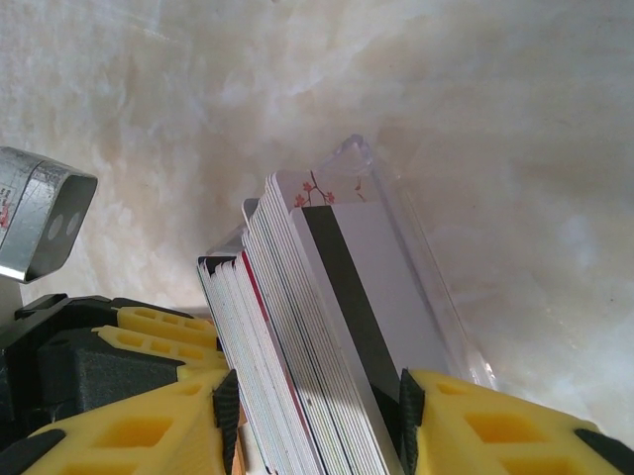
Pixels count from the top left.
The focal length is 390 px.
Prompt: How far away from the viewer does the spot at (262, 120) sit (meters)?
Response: 0.204m

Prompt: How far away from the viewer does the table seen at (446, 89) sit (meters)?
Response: 0.147m

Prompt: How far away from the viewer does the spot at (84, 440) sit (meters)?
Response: 0.061m

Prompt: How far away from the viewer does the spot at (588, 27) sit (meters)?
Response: 0.119m

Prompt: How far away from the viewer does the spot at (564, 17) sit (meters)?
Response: 0.123m

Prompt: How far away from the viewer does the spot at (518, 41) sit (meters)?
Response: 0.131m

